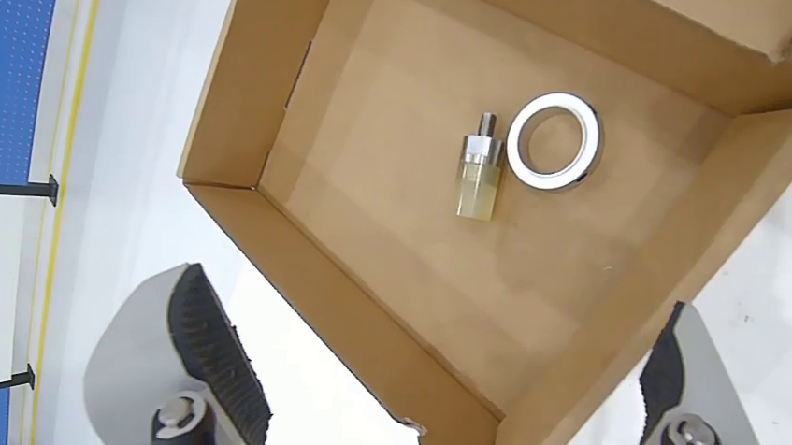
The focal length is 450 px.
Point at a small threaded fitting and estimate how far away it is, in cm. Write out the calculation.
Position in the image: (478, 172)
Opposite edges: (471, 217), (489, 113)
Span in pixels = sqrt((489 - 471)**2 + (217 - 113)**2) = 106 px
Actual span ~ 6.0 cm
Distance = focal length * actual span / span in pixels = 450 * 6.0 / 106 = 25.5 cm
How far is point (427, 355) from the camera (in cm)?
29.0
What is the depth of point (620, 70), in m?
0.226
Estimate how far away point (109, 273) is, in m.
1.872
